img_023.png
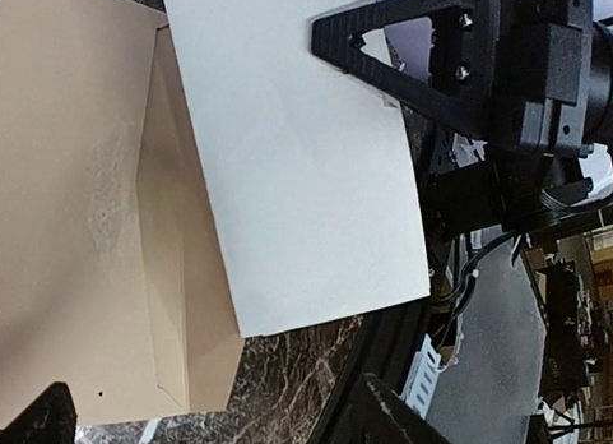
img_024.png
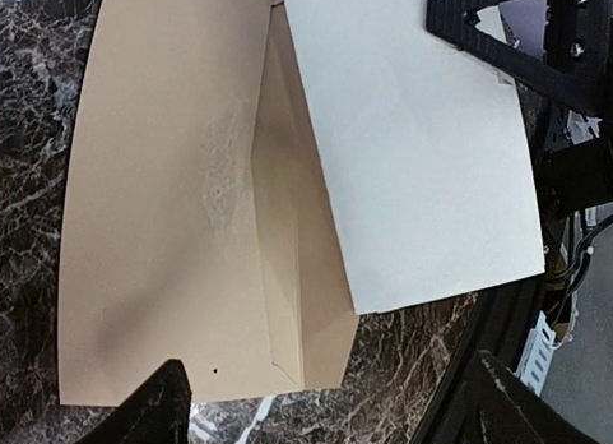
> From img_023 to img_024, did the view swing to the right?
No.
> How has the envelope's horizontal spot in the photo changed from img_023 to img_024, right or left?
Right.
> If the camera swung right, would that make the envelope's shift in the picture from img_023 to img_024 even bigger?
No.
